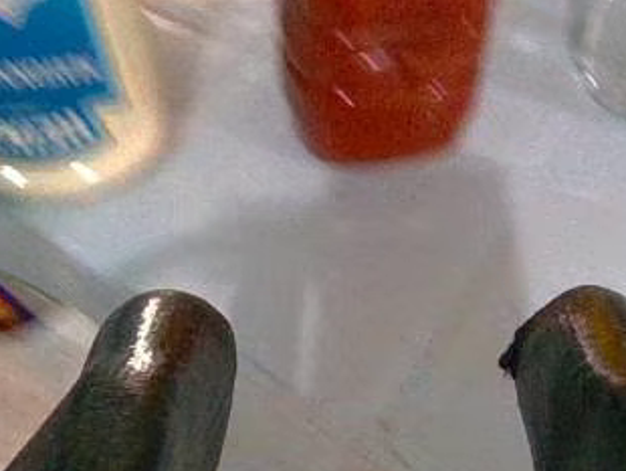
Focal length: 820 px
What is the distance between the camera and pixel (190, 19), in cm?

about 28.8 cm

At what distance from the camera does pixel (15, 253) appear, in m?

about 0.203 m

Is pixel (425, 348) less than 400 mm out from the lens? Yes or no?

yes

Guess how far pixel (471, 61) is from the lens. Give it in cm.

about 22.7 cm

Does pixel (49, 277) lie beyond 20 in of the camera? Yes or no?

no

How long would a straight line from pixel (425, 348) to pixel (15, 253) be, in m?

about 0.103 m

